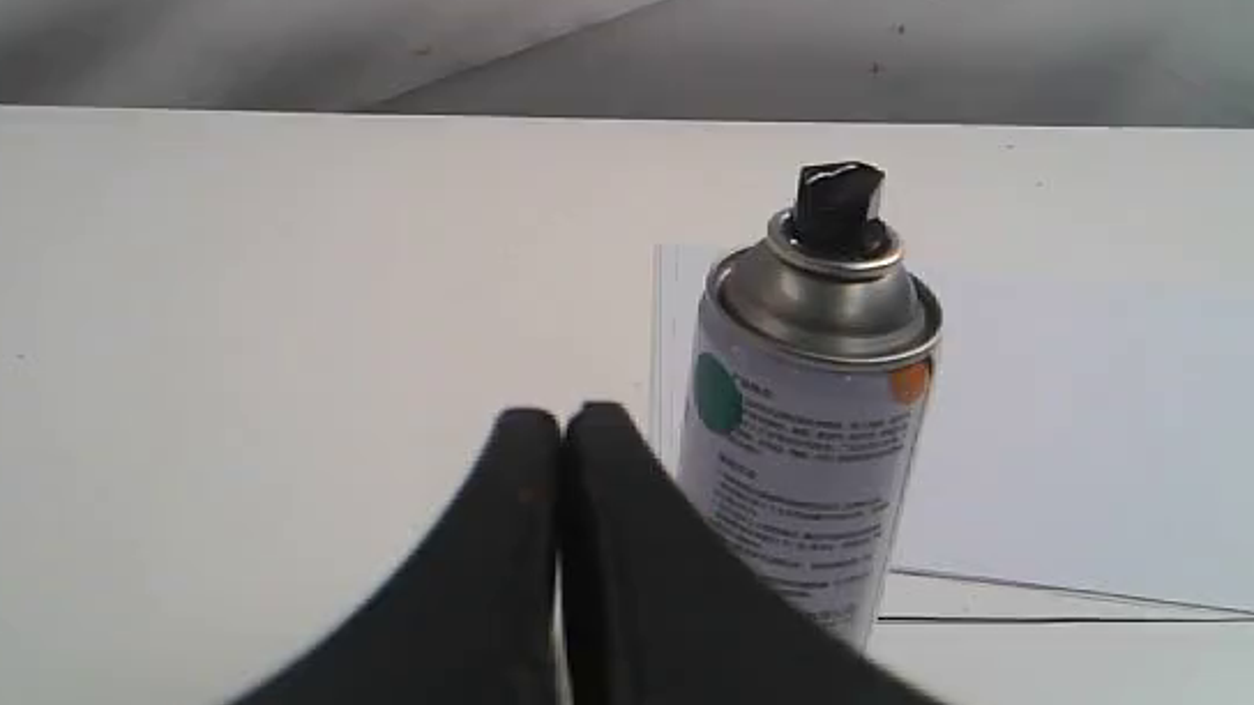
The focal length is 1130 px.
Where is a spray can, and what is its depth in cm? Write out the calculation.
Position in the image: (814, 422)
Opposite edges: (692, 363), (922, 419)
Size in pixels = sqrt((922 - 692)^2 + (419 - 363)^2) = 237 px
Physical size ≈ 5.7 cm
Depth = focal length * physical size / size in pixels = 1130 * 5.7 / 237 = 27.2 cm
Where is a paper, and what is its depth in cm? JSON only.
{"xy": [1109, 422], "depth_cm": 46.5}
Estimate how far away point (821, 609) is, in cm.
29.7
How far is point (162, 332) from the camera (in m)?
0.49
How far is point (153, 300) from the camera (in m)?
0.51
